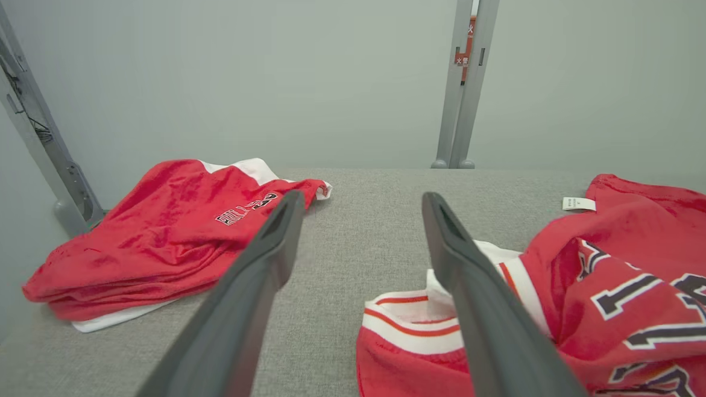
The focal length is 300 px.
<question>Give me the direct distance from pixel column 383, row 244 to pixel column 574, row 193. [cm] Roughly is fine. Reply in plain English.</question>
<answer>Somewhere around 26cm.</answer>
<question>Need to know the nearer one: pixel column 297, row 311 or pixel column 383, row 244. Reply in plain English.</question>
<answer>It looks like pixel column 297, row 311 is nearer.</answer>
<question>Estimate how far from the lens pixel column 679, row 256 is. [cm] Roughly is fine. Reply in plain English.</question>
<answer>Depth: 24cm.</answer>
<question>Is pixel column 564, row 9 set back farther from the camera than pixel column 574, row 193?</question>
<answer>Yep.</answer>
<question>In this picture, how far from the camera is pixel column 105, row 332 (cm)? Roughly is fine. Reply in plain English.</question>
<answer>Looks like 22cm.</answer>
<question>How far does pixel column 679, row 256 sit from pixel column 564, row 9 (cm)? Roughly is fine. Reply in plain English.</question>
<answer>Estimated: 53cm.</answer>
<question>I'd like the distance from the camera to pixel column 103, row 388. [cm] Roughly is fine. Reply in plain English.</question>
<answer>That's 19cm.</answer>
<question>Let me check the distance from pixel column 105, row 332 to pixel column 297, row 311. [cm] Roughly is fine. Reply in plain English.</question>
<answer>Best guess: 15cm.</answer>
